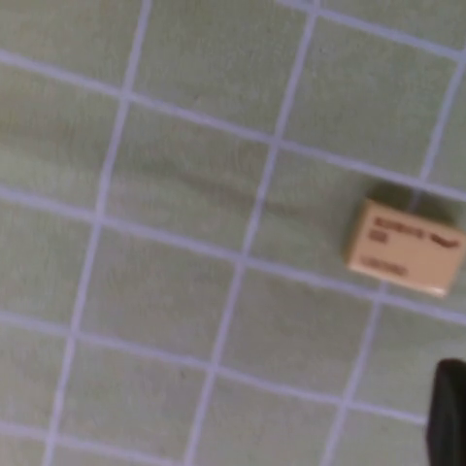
Edge to edge, how wide is the eraser? A rough figure will do.

Somewhere near 1 inch.

